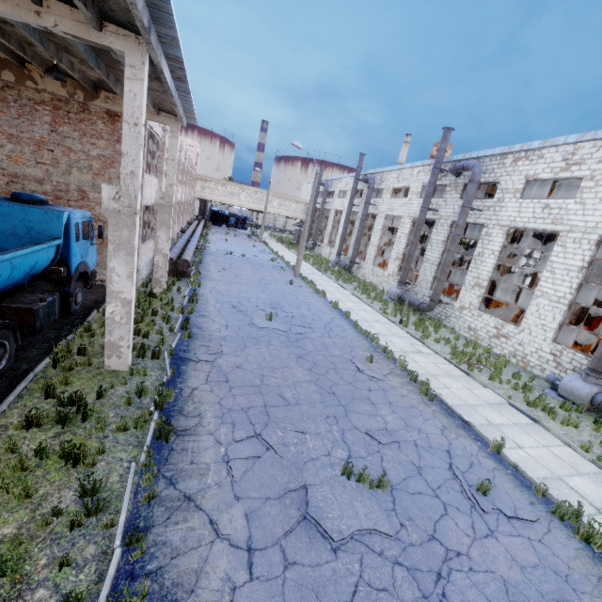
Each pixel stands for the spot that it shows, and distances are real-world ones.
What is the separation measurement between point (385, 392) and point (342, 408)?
215 cm

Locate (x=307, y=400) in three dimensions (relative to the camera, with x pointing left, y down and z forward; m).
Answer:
(-0.18, 2.93, 8.88)

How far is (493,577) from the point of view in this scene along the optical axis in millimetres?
5078

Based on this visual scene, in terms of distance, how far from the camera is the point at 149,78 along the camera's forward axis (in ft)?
29.7

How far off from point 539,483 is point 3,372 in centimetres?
1316

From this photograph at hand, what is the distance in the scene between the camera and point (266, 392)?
8.83 meters

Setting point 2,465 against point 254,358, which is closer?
point 2,465

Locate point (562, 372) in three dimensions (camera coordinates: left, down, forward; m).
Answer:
(-12.07, 3.33, 13.91)

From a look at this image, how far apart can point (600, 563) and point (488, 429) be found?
12.4ft

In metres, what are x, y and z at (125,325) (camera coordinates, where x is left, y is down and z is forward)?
(4.71, 0.67, 8.09)

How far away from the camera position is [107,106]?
39.4ft

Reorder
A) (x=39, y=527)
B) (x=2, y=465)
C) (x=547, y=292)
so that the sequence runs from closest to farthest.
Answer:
(x=39, y=527) < (x=2, y=465) < (x=547, y=292)

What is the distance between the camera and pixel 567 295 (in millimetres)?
14055

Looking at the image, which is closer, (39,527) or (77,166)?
(39,527)

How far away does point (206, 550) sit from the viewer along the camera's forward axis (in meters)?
4.58

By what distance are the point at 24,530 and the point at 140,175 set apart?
6957 mm

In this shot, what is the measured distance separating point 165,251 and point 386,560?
45.3 feet

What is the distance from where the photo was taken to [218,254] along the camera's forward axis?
2897 cm

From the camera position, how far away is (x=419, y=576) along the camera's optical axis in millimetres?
4852

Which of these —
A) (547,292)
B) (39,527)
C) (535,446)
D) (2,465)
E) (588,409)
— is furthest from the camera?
(547,292)

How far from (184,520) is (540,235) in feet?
136

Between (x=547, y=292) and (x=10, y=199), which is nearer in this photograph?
(x=10, y=199)

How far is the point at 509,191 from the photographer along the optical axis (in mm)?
17422
